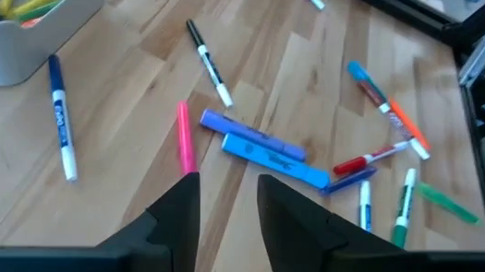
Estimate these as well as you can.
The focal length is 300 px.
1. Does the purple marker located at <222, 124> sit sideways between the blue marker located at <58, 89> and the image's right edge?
Yes.
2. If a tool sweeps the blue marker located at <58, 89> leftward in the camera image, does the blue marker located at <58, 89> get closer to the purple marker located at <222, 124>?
No.
